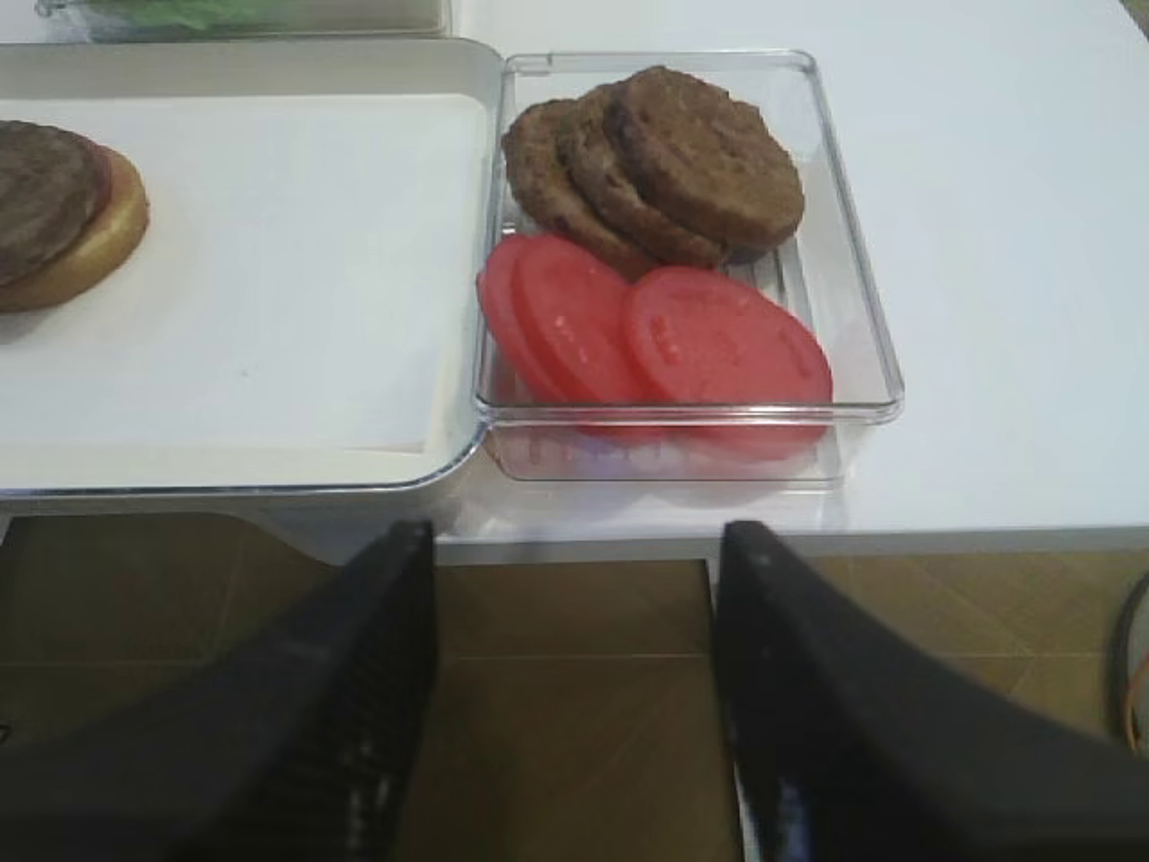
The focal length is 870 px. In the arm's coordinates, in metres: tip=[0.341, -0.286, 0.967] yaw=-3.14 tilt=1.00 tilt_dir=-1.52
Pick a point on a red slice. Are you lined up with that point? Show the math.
Red slice: at (496, 295)
Going straight down, the gripper lands at: (612, 809)
Error right in the picture ≈ -0.033 m
Error up in the picture ≈ 0.139 m
Picture right, in the arm's axes = (cos(yaw), sin(yaw)) = (cos(-3.14), sin(-3.14)) = (-1.000, -0.002)
Picture up, in the arm's axes = (-sin(yaw), cos(yaw)) = (0.002, -1.000)
Move = error right × picture right + error up × picture up = -0.033 × (-1.000, -0.002) + 0.139 × (0.002, -1.000) = (0.033, -0.139) m
Target = tip + move = (0.341, -0.286) + (0.033, -0.139) = (0.374, -0.425) m
Distance to move = √(0.033² + (-0.139)²) = 0.143 m
Lined up (within 0.02 m)? 0.143 ≥ 0.02, so no
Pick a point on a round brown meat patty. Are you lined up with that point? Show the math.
Round brown meat patty: at (701, 153)
Going straight down, the gripper lands at: (612, 809)
Error right in the picture ≈ 0.039 m
Error up in the picture ≈ 0.227 m
Picture right, in the arm's axes = (cos(yaw), sin(yaw)) = (cos(-3.14), sin(-3.14)) = (-1.000, -0.002)
Picture up, in the arm's axes = (-sin(yaw), cos(yaw)) = (0.002, -1.000)
Move = error right × picture right + error up × picture up = 0.039 × (-1.000, -0.002) + 0.227 × (0.002, -1.000) = (-0.039, -0.227) m
Target = tip + move = (0.341, -0.286) + (-0.039, -0.227) = (0.302, -0.513) m
Distance to move = √((-0.039)² + (-0.227)²) = 0.230 m
Lined up (within 0.02 m)? 0.230 ≥ 0.02, so no
